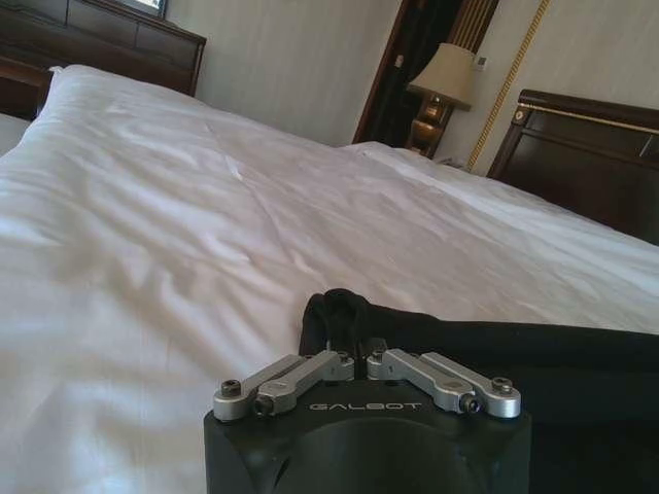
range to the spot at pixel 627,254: 947 millimeters
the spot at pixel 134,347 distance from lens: 235 millimeters
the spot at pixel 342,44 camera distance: 3502 millimeters
